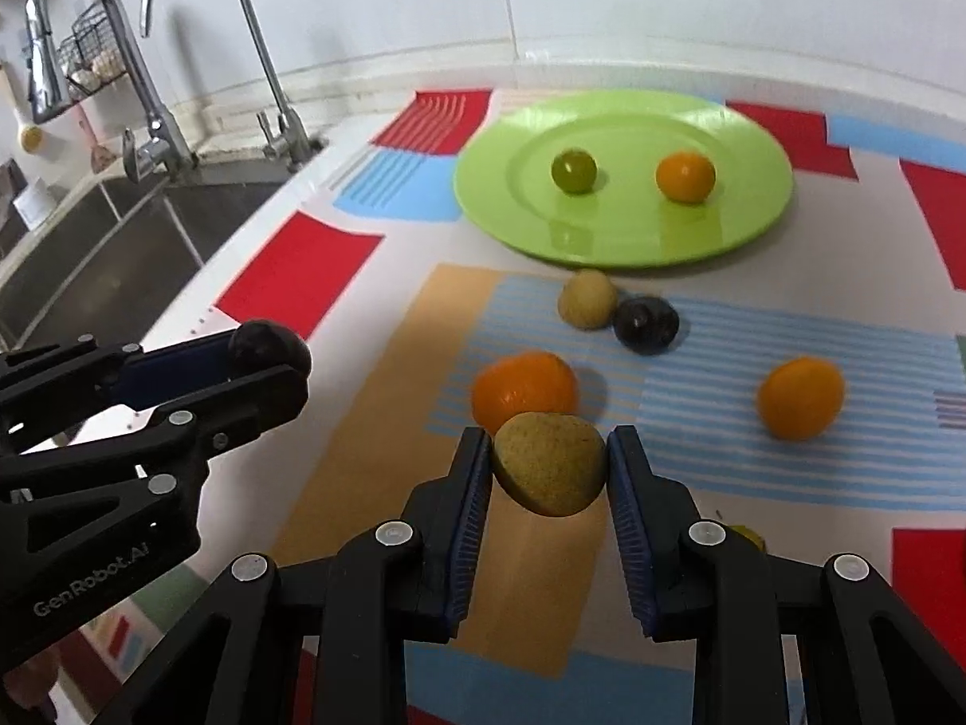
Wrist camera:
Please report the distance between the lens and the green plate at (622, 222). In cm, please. Its depth is about 27.3 cm.
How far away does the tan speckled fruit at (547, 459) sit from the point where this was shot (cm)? Roughly 10.6 cm from the viewpoint.
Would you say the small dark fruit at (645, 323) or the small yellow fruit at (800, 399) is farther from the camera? Looks like the small dark fruit.
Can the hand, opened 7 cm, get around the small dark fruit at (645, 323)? yep
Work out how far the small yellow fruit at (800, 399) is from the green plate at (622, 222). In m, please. Straight line: 0.148 m.
